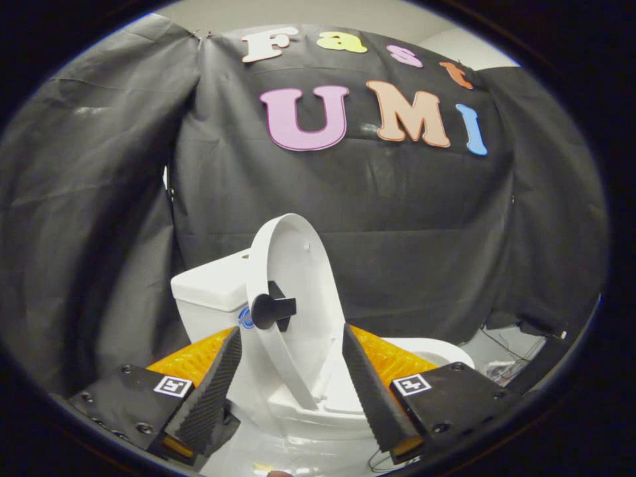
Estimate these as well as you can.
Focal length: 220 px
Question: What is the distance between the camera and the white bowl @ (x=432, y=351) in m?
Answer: 0.448 meters

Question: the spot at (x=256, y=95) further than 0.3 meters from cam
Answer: Yes

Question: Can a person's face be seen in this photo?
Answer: No, no face is visible.

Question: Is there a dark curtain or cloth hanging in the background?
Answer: Yes, there is.

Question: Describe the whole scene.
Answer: A fisheye view shows a white toilet-like object with a raised lid in front of black cloth. Colourful letters spelling "Fast UMI" are fixed to the cloth above it. Two black and orange gripper fingers with square black-and-white markers reach in from the bottom.

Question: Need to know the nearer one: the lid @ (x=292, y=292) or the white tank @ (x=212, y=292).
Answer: The white tank

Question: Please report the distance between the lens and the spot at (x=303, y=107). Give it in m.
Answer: 0.642 meters

